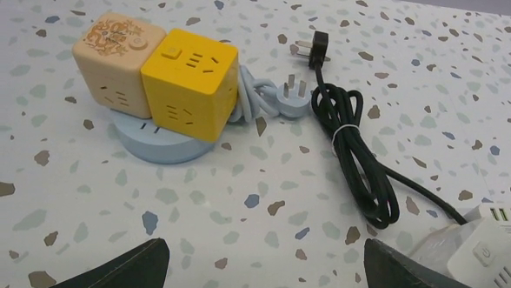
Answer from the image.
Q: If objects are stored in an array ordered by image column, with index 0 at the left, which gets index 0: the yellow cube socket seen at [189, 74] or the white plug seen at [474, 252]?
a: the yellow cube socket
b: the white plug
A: a
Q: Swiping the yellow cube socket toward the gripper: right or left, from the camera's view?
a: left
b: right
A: b
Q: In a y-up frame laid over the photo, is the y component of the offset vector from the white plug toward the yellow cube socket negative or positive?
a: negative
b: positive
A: b
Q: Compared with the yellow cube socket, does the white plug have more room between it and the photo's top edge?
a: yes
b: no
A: a
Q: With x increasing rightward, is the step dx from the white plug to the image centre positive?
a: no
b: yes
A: a
